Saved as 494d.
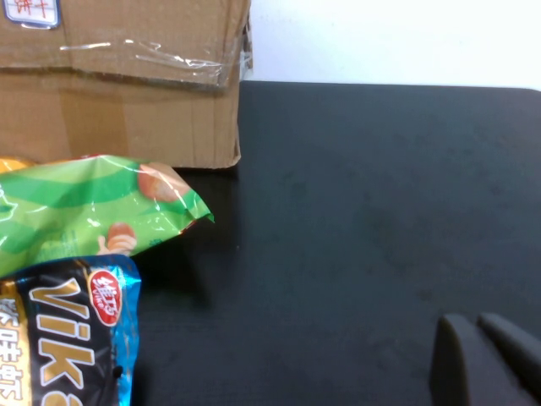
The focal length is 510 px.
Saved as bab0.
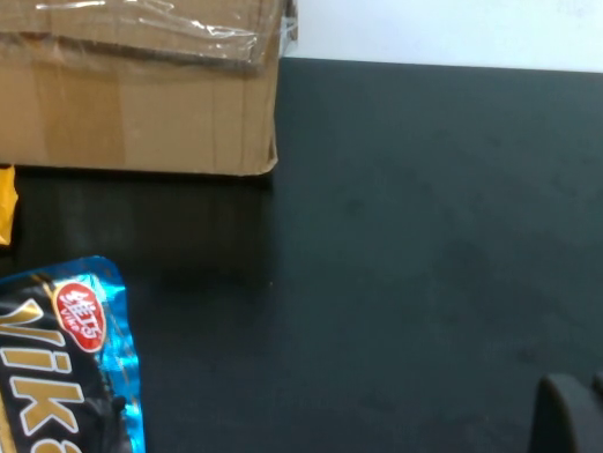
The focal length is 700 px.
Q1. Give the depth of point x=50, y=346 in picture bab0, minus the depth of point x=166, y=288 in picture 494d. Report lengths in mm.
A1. -63

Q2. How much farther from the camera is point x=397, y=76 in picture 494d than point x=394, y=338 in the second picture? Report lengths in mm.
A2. 248

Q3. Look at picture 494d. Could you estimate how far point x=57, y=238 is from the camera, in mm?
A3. 361

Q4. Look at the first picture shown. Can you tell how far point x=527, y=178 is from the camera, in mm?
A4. 555

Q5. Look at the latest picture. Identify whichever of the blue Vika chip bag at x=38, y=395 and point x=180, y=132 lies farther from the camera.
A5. point x=180, y=132

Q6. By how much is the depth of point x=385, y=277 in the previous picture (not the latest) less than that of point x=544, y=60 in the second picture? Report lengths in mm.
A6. 245

